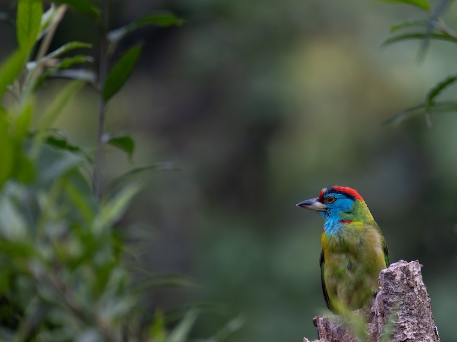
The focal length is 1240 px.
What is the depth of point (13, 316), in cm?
51.2
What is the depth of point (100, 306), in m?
0.493
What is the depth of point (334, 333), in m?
0.947
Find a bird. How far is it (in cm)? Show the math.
Pixel: (348, 248)
Edge pixels: (337, 185), (356, 308)
Size in the image = √((356 − 337)² + (308 − 185)²) = 124 px
Real size ≈ 13.5 cm
Depth = focal length × real size / size in the image = 1240 × 13.5 / 124 = 135.0 cm
